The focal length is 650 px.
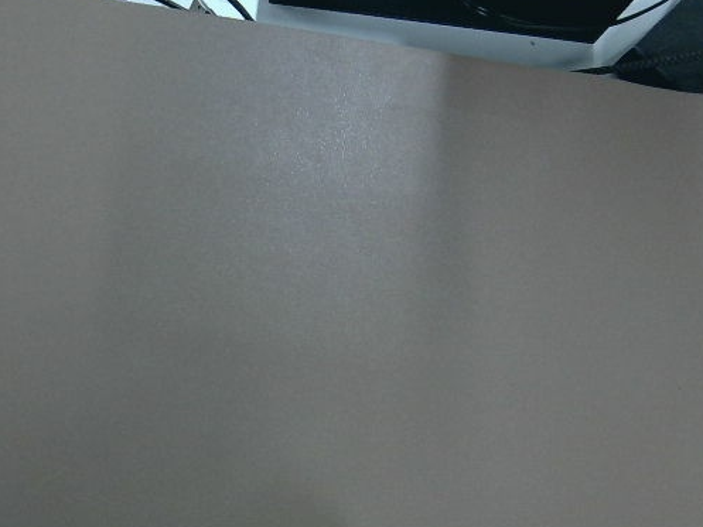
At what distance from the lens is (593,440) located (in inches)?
12.18

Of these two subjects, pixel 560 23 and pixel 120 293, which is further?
pixel 560 23

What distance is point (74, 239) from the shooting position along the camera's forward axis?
29.5cm

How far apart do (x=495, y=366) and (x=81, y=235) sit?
0.666 ft

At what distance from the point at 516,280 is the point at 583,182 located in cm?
6.3

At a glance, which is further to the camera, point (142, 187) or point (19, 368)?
point (142, 187)

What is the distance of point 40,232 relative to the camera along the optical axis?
294mm

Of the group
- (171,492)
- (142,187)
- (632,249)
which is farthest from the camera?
(632,249)

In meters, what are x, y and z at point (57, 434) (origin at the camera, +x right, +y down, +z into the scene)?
(-0.128, 0.075, 0.277)

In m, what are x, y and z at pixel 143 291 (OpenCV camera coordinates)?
(-0.095, 0.013, 0.295)

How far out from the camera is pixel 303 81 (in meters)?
0.327

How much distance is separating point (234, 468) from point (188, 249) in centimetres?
10.2

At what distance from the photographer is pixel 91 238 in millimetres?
296

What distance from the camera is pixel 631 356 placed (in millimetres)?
320

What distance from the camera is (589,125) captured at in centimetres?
34.3

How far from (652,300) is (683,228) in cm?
4.2

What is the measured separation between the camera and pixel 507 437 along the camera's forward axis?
0.304 m

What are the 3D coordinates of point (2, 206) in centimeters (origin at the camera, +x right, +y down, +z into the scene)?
(-16.2, -2.6, 29.4)

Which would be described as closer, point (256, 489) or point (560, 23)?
point (256, 489)

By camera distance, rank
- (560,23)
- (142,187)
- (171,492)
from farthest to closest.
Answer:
1. (560,23)
2. (142,187)
3. (171,492)

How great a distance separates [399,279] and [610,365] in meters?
0.109

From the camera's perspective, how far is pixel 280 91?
1.064ft

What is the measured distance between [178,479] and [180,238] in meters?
0.109
